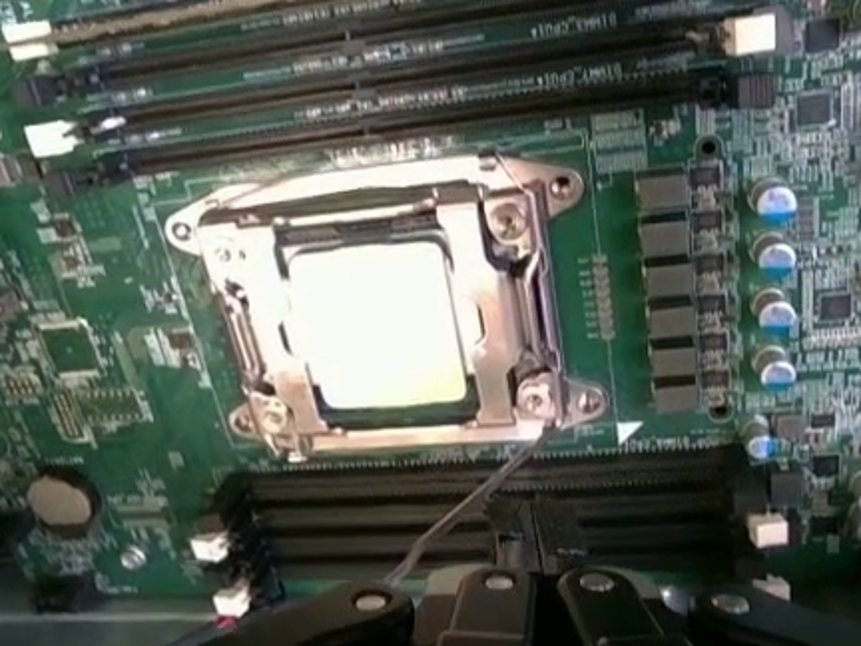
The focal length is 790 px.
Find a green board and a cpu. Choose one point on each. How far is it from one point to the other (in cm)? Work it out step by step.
Green board: pixel (92, 272), depth ≈ 20.4 cm
Cpu: pixel (377, 329), depth ≈ 19.0 cm
Difference across the image ≈ 7.8 cm
Depth difference = 20.4 - 19.0 = 1.4 cm
Total distance = sqrt(difference across the image^2 + depth difference^2) = sqrt(7.8^2 + 1.4^2) = 7.9 cm
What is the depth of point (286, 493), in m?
0.223
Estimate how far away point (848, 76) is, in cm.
15.9
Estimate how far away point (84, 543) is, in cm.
24.8
